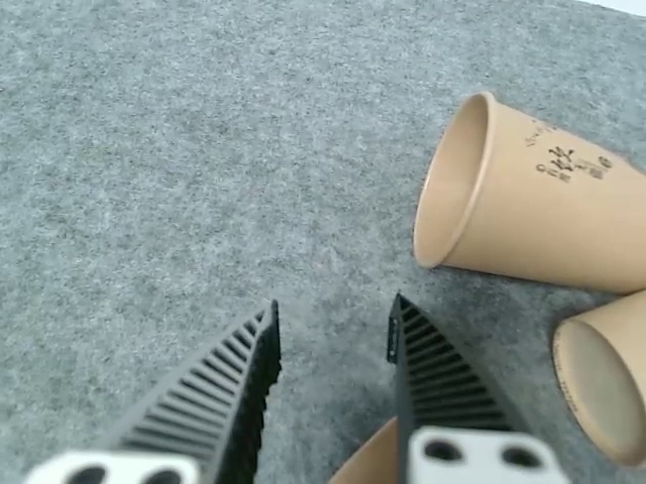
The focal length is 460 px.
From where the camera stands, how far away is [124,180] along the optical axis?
203 millimetres

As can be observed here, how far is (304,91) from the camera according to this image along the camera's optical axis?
9.22 inches

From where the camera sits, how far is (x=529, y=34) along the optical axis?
0.891 feet

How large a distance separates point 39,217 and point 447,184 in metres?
0.174

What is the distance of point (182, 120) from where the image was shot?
0.220 metres

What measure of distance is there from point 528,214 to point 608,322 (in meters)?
0.044

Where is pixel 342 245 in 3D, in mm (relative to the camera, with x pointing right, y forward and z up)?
(13, 192, -3)

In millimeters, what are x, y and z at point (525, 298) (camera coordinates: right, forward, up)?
(85, 185, -25)

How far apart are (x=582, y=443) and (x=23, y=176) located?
24.8 cm

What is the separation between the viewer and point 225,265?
0.610 feet

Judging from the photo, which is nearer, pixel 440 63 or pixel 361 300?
pixel 361 300

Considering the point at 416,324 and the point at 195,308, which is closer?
the point at 416,324

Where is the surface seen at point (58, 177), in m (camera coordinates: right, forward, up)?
(-0.112, 0.203, 0.026)

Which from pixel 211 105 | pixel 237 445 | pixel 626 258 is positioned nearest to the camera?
pixel 237 445

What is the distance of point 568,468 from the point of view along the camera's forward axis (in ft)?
0.525

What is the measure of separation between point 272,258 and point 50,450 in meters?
0.101

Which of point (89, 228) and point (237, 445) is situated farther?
point (89, 228)

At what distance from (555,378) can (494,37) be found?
0.194 meters

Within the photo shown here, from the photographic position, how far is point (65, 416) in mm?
160

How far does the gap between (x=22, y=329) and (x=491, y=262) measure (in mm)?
174

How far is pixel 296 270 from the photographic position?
0.186 meters

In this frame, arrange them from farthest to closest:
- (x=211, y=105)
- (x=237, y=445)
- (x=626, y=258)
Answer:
1. (x=211, y=105)
2. (x=626, y=258)
3. (x=237, y=445)

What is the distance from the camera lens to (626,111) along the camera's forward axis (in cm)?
24.6
